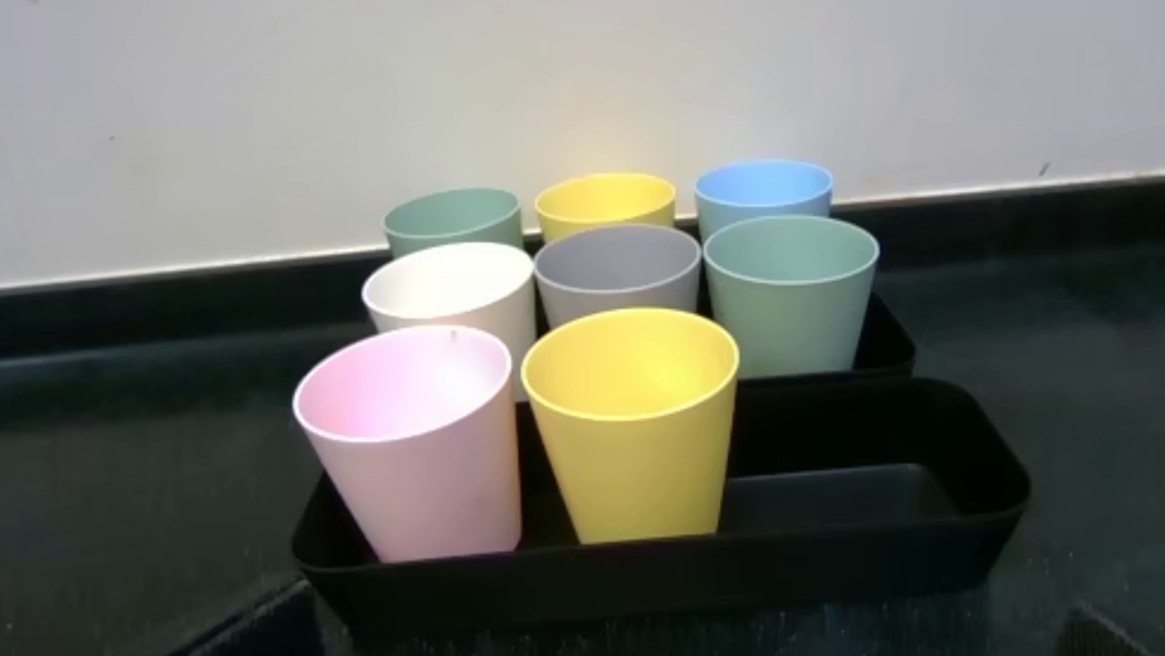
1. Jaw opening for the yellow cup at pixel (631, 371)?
Roughly 6.4 centimetres.
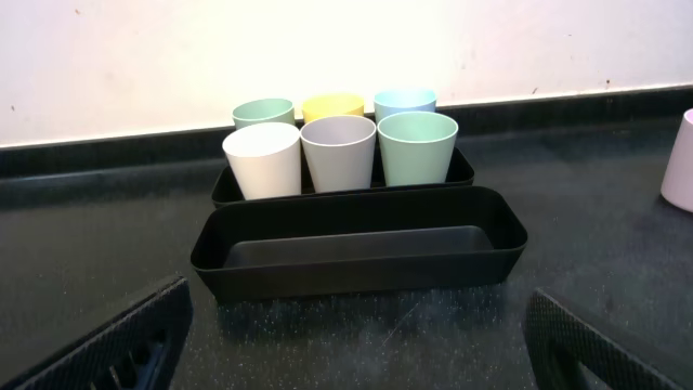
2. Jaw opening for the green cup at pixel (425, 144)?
Roughly 6.7 centimetres.
